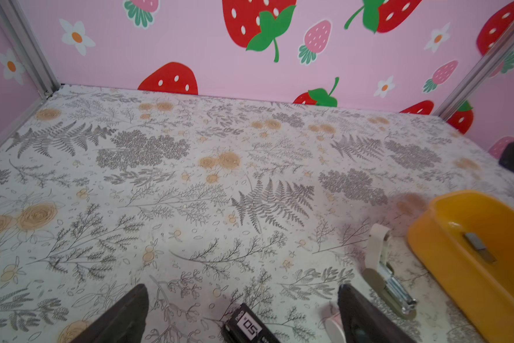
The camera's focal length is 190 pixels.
- From the TCP, which is closer: the black stapler at (x=248, y=326) or the yellow plastic bowl at (x=462, y=290)? Answer in a sentence.
- The black stapler is the closer one.
